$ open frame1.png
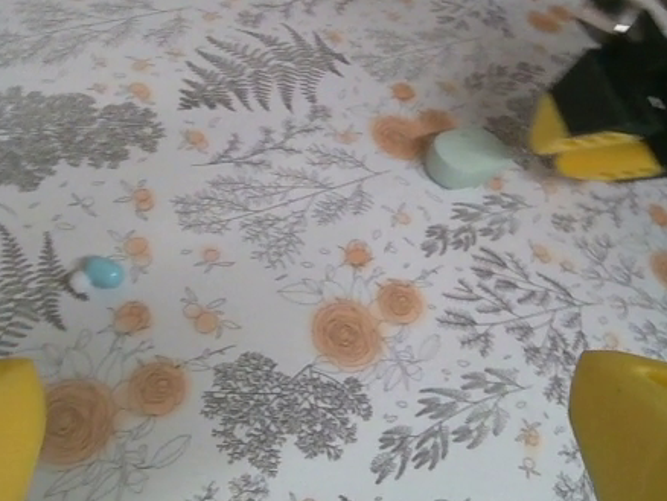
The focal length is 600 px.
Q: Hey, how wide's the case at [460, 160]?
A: 4.4 centimeters.
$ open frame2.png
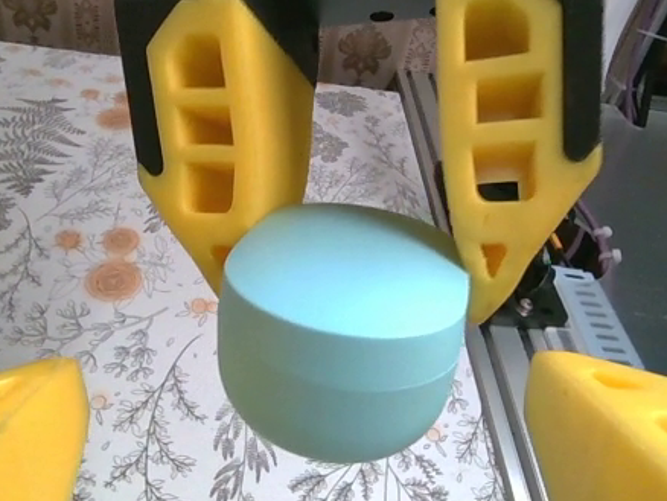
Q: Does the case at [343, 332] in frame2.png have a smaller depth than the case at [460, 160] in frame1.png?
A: Yes.
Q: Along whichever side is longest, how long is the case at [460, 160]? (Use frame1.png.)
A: 6.2 centimeters.
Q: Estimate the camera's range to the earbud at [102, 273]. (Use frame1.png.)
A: 30.9 centimeters.
